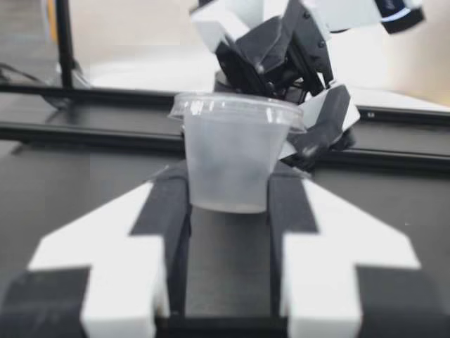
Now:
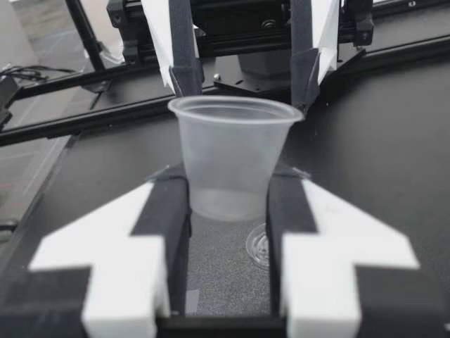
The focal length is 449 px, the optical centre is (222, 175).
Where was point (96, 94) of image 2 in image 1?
[56, 109]
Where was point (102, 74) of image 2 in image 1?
[68, 91]
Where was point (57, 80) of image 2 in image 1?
[21, 85]
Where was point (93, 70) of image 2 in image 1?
[60, 85]
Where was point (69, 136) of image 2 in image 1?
[18, 143]
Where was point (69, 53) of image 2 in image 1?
[26, 57]
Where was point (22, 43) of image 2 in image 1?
out of view
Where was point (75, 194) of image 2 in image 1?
[12, 205]
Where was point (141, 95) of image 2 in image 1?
[104, 123]
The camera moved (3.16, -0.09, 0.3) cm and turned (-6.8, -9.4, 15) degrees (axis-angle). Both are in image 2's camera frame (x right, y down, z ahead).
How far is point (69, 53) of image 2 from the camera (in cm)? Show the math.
Match in image 1: (26, 57)
Lens distortion: small
With the camera's turn undone = (26, 57) rotated by (6.8, 9.4, -15) degrees = (74, 52)
Parallax in x = 74 - 69 = 5 px, too small to triangulate
Depth ≈ 360.6 cm
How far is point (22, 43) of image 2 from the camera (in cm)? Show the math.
Match in image 1: out of view, so can't triangulate
Depth ≈ 334.2 cm
